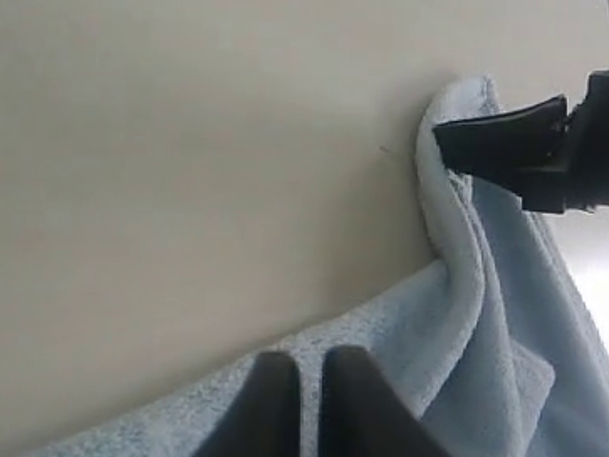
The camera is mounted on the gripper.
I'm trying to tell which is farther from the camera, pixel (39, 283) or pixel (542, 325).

That's pixel (542, 325).

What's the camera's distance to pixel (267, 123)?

Approximately 14.8 inches.

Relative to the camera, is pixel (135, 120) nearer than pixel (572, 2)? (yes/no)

Yes

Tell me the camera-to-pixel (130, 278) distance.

It's 11.0 inches away.

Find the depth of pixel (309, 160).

Pixel (309, 160) sits about 15.3 inches away.

